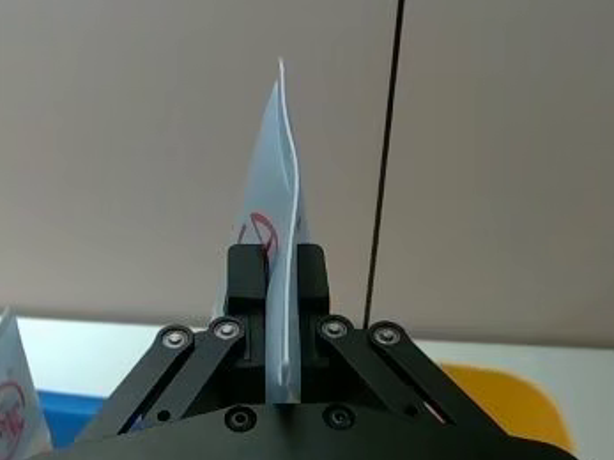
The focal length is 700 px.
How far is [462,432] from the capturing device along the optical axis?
11.8 cm

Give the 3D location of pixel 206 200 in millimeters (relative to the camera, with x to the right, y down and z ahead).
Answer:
(-74, -22, 504)

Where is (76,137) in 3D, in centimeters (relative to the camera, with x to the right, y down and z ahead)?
(-15.8, -6.4, 46.3)

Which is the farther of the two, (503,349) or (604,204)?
(503,349)

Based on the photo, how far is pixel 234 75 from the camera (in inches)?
17.26

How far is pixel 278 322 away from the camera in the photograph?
0.151 meters

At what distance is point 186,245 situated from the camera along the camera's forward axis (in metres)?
0.529

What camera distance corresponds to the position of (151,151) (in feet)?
1.554

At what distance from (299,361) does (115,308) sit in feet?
1.475

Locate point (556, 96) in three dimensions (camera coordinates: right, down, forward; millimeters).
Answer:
(157, -85, 451)

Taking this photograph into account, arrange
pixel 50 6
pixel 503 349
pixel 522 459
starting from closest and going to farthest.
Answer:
pixel 522 459, pixel 50 6, pixel 503 349

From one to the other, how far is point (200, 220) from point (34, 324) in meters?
0.180

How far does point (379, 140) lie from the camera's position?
474mm

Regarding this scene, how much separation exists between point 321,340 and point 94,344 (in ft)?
1.465

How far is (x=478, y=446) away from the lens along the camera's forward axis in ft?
0.380

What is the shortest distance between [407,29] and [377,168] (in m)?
0.103

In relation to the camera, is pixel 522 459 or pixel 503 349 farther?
pixel 503 349

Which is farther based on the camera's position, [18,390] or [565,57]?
[565,57]

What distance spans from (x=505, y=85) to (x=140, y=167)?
250 millimetres

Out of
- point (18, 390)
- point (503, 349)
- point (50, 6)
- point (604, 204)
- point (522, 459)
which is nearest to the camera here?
point (522, 459)

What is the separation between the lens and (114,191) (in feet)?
1.624

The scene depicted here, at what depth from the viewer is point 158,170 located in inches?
19.11

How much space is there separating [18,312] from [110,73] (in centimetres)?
25.0
